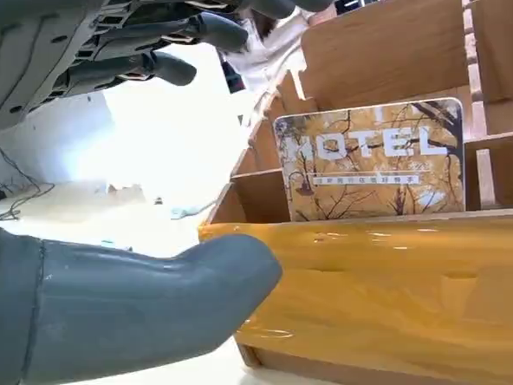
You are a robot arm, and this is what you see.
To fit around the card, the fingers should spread 1.3 inches.
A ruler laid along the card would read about 2.1 inches.
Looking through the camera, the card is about 4.3 inches away.
